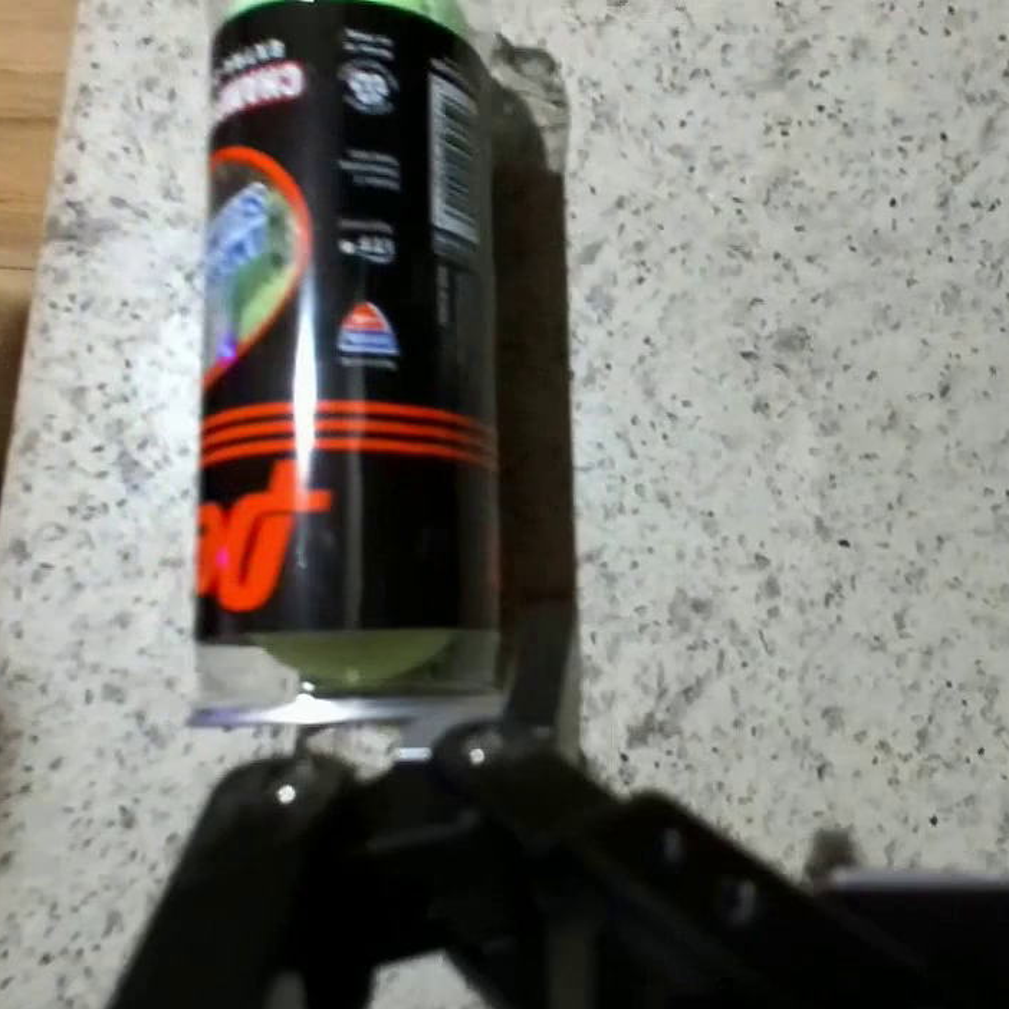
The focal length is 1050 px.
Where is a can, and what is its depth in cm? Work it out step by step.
Position in the image: (348, 436)
Edge pixels: (206, 362), (492, 362)
Apparent size = 492 − 206 = 286 px
Physical size ≈ 6.6 cm
Distance = focal length × physical size ÷ apparent size = 1050 × 6.6 ÷ 286 = 24.2 cm
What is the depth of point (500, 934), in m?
0.12
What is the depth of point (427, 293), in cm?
24.8
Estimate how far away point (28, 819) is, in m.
0.29
